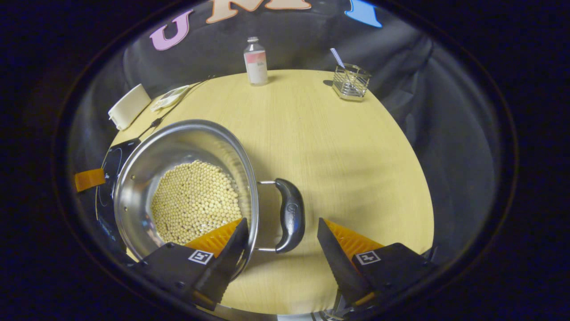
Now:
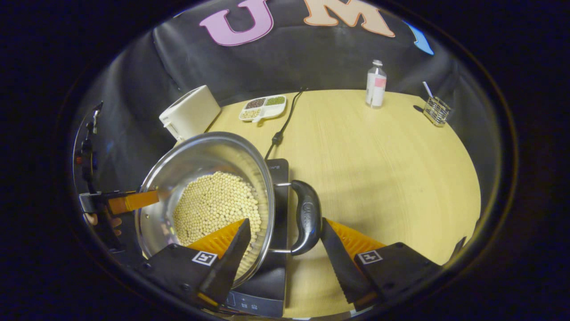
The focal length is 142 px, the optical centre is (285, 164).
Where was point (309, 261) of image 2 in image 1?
[285, 259]
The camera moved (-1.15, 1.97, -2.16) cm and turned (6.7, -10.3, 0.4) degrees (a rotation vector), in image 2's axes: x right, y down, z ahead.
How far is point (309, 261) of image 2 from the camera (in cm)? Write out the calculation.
Same point in image 1: (285, 259)
Lens distortion: too large to triangulate
Depth by eye ≈ 16.9 cm
